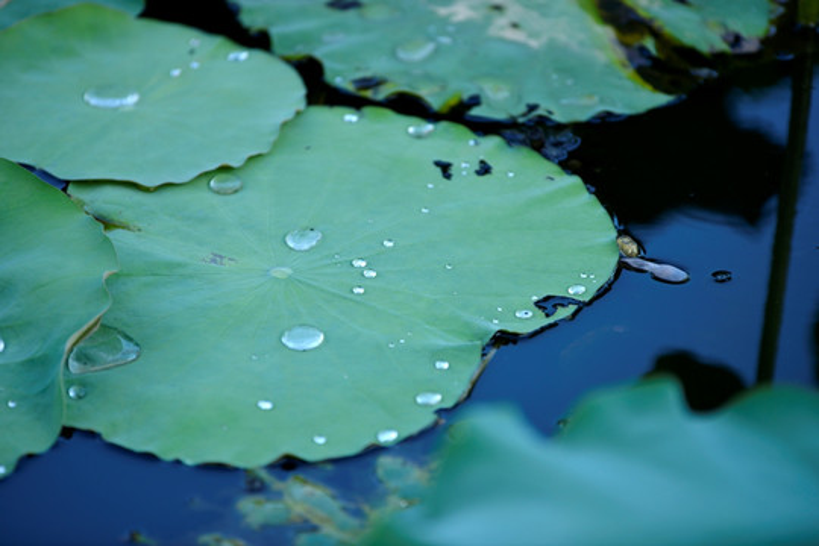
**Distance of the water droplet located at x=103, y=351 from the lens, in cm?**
around 64.6 centimetres

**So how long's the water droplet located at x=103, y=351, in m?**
around 0.036 metres

